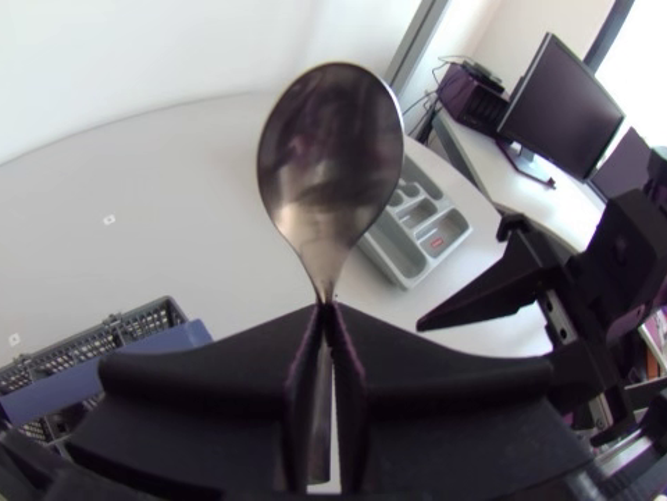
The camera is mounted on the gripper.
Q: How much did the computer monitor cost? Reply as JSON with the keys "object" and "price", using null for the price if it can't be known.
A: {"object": "computer monitor", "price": null}
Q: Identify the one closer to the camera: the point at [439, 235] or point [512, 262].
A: Point [512, 262].
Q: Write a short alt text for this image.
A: Robot gripper holding a spoon above a table with a cutlery tray and a basket.
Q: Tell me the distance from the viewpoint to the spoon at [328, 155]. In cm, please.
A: 9.1 centimeters.
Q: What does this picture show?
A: A black gripper holds a metal spoon upright over a pale table with a grey cutlery tray and a dark plastic basket on it, and a monitor stands on a desk in the background.
